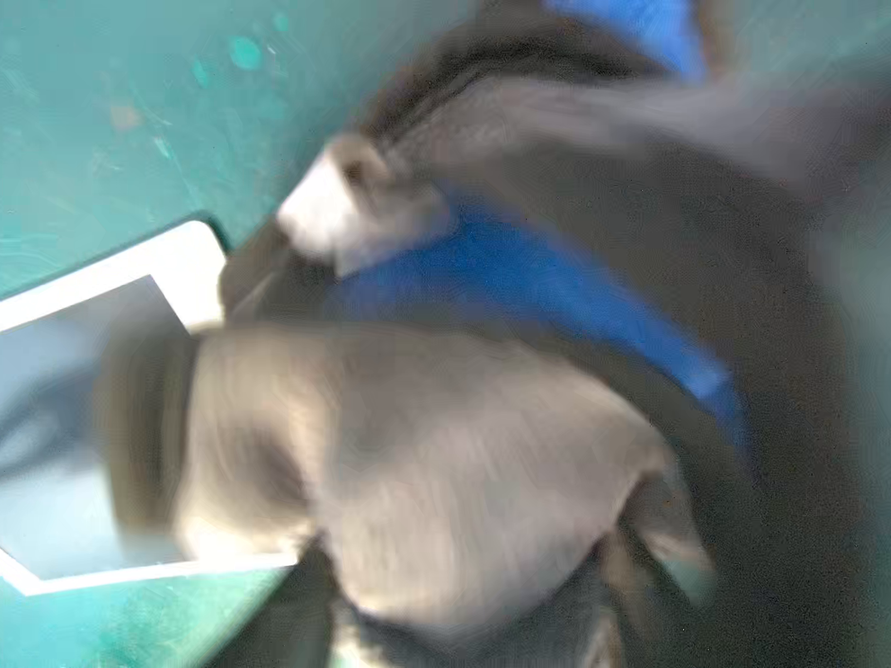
**Tool tip moves 0.1 metres along its heading. Still short of the tablet at 23,506 afterwards? Return a boolean.**
False

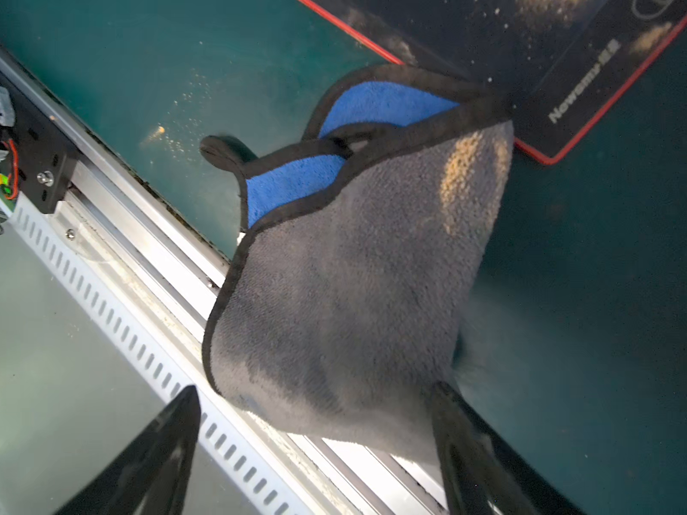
**Tool tip moves 0.088 metres along its heading. Still short of the grey cloth at 373,281 afterwards? Return a boolean.**
False

